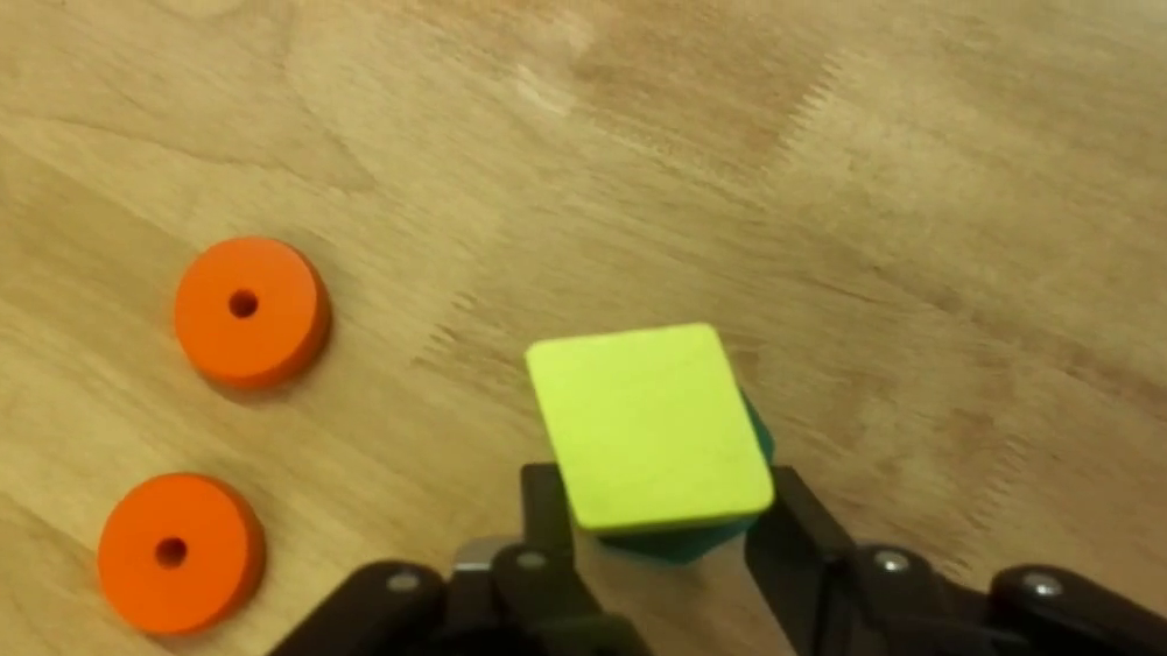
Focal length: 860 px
**Question:** Checking: how far is the orange discs at (247, 311) from the yellow cube at (653, 430)? (Unit: centimeters) Tell me briefly.
**Answer:** Somewhere around 11.2 cm.

**Question:** width check, the yellow cube at (653, 430) vs 2 cm: is it wider
**Answer:** yep

**Question:** The yellow cube at (653, 430) or the orange discs at (247, 311): which one is farther away from the camera? Tell me briefly.
**Answer:** That would be the orange discs.

